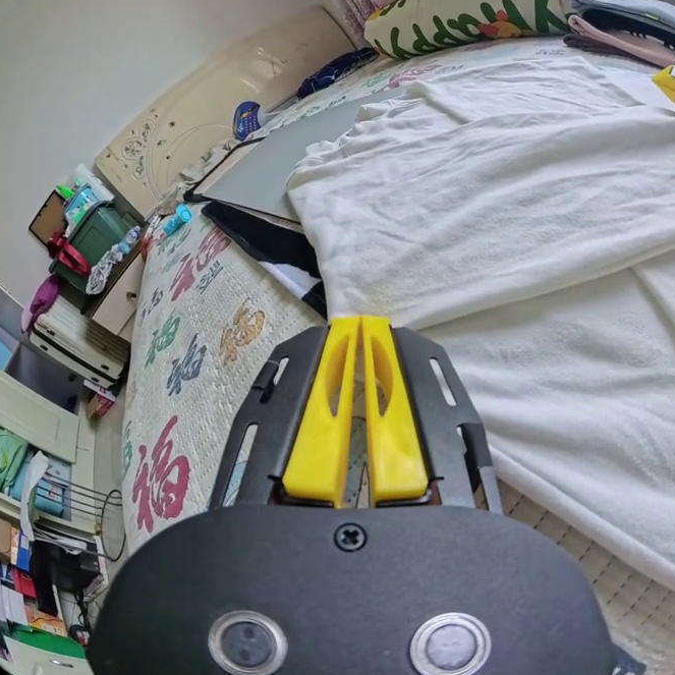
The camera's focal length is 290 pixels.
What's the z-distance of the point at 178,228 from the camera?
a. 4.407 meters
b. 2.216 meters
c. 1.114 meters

c

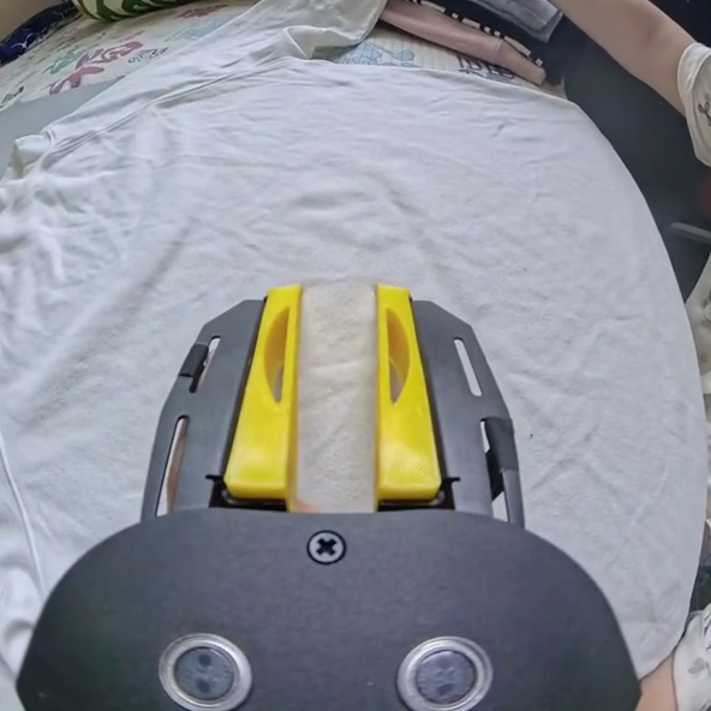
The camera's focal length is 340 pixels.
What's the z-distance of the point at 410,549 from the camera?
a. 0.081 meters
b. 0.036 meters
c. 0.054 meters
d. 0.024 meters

c

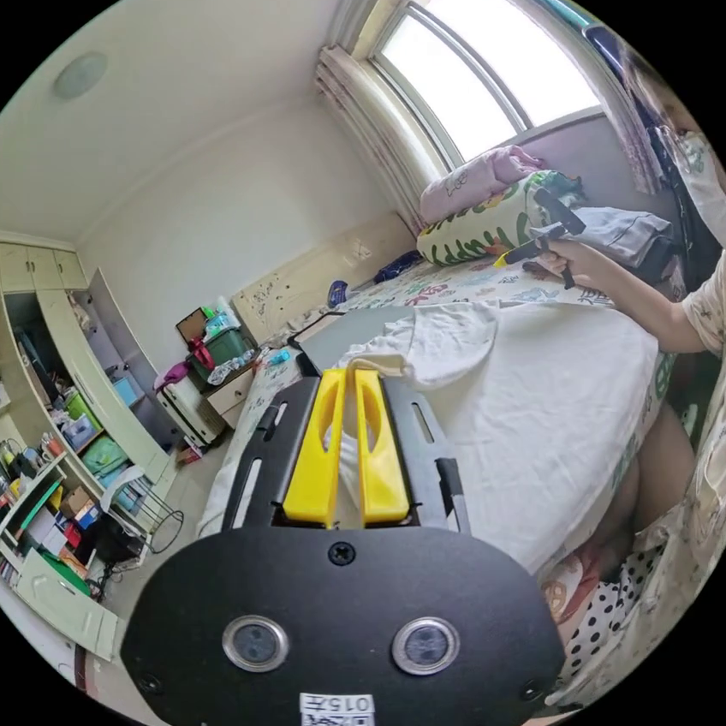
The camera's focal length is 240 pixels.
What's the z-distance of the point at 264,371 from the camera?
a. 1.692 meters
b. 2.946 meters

a

